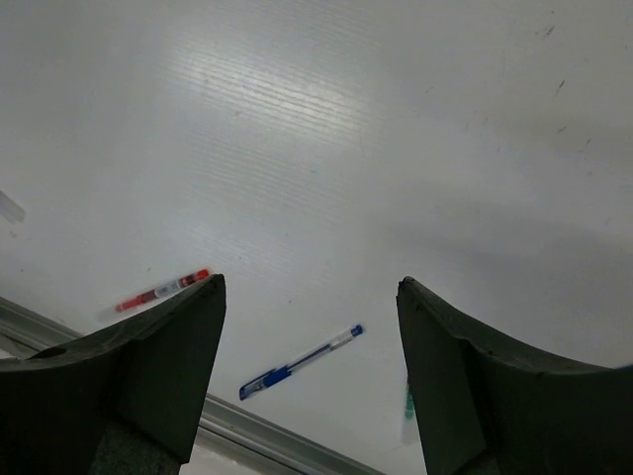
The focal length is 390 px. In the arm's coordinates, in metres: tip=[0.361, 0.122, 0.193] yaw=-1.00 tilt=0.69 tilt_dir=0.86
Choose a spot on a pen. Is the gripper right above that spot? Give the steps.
Pen: pixel (275, 375)
Spot straight below the gripper: (369, 212)
Gap right in the image ≈ -0.085 m
Gap up in the image ≈ -0.160 m
Image right, in the arm's axes = (cos(yaw), sin(yaw)) = (cos(-1.00), sin(-1.00)) = (0.540, -0.841)
Image up, in the arm's axes = (-sin(yaw), cos(yaw)) = (0.841, 0.540)
Move = gap right × image right + gap up × image up = -0.085 × (0.540, -0.841) + (-0.160) × (0.841, 0.540) = (-0.180, -0.015) m
New position = tip + move = (0.361, 0.122) + (-0.180, -0.015) = (0.181, 0.107) m
Distance to move = √((-0.180)² + (-0.015)²) = 0.181 m
Lined up (within 0.02 m)? 0.181 ≥ 0.02, so no
